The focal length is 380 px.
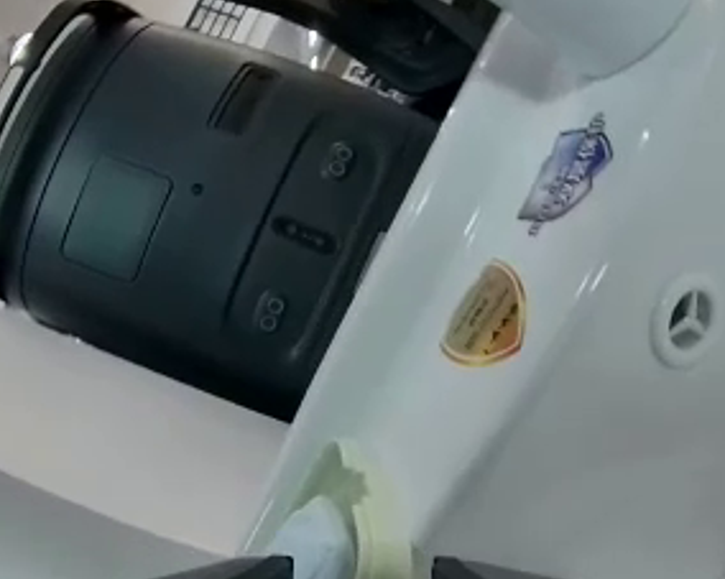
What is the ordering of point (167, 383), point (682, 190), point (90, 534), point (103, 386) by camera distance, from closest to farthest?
1. point (682, 190)
2. point (90, 534)
3. point (103, 386)
4. point (167, 383)

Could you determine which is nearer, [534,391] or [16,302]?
[534,391]

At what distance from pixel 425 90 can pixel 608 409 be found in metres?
0.885

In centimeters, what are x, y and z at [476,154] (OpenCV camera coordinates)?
(4.7, -5.8, 16.3)

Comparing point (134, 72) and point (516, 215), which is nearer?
point (516, 215)

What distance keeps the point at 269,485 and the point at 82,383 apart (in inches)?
11.18

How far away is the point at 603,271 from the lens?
0.310 feet

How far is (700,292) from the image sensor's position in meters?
0.089

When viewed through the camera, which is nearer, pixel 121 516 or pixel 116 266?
pixel 121 516

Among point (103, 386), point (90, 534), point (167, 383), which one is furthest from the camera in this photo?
point (167, 383)

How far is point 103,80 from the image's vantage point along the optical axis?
18.81 inches

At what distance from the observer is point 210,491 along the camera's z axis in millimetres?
301

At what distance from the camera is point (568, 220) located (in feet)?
0.368

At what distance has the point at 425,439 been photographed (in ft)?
0.416

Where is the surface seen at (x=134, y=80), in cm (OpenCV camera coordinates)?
(-31.1, -30.5, 48.8)

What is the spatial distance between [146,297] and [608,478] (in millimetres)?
530

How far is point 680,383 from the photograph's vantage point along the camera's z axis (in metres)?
0.091

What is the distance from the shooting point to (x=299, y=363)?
0.514 meters

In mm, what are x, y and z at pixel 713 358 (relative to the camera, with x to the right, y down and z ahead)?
(102, 15, 89)

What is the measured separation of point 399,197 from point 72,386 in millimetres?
463

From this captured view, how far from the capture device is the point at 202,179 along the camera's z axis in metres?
0.495

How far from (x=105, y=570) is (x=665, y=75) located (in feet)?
1.435

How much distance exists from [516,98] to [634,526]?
6.55 inches
